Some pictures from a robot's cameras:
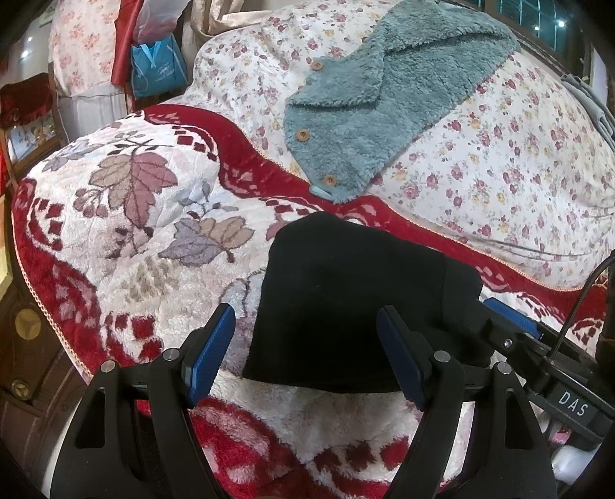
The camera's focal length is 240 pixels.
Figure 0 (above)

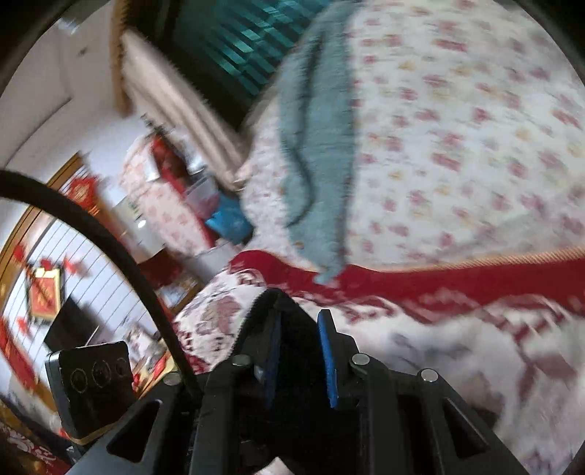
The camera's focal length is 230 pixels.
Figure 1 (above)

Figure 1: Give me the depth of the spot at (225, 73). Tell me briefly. Around 1055 millimetres.
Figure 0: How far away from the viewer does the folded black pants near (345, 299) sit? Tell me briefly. Its depth is about 167 millimetres.
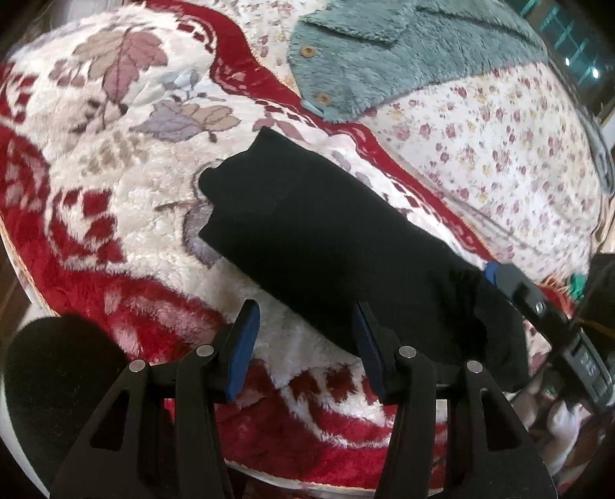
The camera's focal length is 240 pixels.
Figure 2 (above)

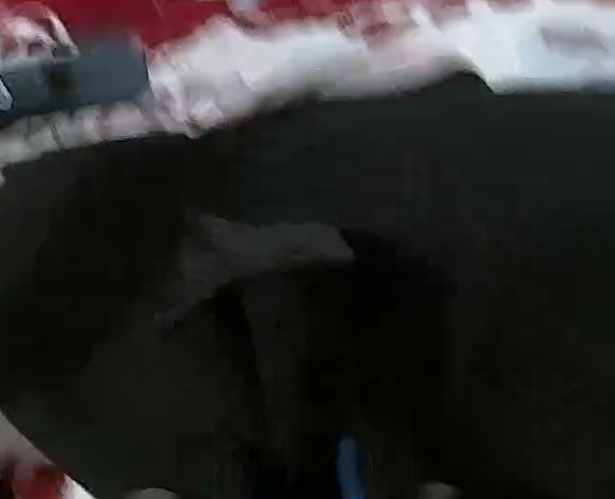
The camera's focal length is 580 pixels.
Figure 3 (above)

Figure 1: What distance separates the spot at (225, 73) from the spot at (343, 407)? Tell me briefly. Just about 1675 millimetres.
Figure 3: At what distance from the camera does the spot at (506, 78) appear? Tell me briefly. Approximately 209 millimetres.
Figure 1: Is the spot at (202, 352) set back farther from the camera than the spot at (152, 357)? no
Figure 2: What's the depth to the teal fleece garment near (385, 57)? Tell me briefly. That's 318 millimetres.
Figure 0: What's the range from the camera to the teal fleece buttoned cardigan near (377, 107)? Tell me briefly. Roughly 396 millimetres.
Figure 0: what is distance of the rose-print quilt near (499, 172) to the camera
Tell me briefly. It's roughly 360 millimetres from the lens.
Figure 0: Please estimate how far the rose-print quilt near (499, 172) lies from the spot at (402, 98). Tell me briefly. About 264 millimetres apart.
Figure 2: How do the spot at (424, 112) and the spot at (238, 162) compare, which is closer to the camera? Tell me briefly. It's the spot at (238, 162).
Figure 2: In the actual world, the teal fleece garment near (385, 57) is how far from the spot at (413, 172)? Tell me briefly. roughly 241 millimetres
